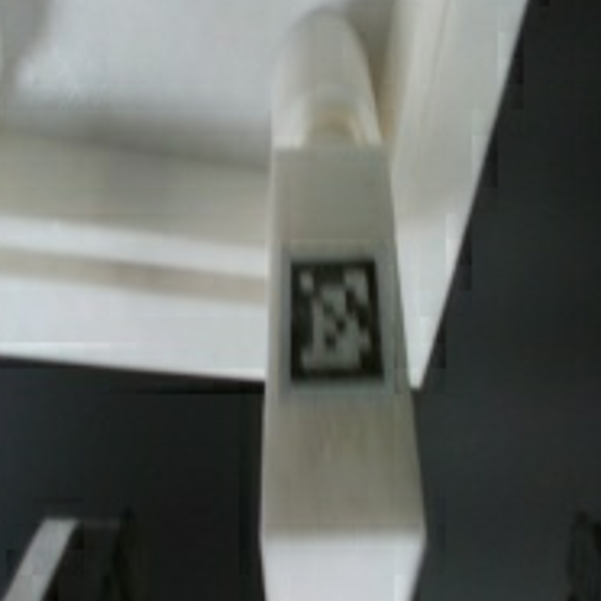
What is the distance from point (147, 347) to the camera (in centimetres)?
16.8

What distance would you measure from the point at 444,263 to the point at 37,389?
16.6 centimetres

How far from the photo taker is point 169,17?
0.500 ft

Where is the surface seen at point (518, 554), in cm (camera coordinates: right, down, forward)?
(12.4, 8.1, 28.7)

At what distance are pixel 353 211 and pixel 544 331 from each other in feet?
0.446

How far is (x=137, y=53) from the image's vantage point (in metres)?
0.156

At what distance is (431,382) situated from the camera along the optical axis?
22.8 cm

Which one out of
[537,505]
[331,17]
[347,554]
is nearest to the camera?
[347,554]

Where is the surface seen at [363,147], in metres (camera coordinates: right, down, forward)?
(0.016, -0.022, 0.127)

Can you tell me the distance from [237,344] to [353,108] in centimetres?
6.2

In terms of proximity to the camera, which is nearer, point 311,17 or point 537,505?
point 311,17

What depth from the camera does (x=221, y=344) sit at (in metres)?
0.170

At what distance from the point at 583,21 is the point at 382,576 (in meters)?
0.127

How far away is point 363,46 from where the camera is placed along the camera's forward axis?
0.157 meters

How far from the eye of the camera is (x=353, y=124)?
13.5 cm

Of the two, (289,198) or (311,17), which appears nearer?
(289,198)

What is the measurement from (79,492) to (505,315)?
0.199m

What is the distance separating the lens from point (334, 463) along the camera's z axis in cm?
10.1

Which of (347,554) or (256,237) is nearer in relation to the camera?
(347,554)

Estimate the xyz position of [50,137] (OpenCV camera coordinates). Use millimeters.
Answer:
(-79, -29, 164)

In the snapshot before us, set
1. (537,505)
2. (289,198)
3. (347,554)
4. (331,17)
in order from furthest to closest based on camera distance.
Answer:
(537,505) → (331,17) → (289,198) → (347,554)

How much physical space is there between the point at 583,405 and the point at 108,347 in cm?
21.0

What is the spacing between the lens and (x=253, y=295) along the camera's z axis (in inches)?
6.48
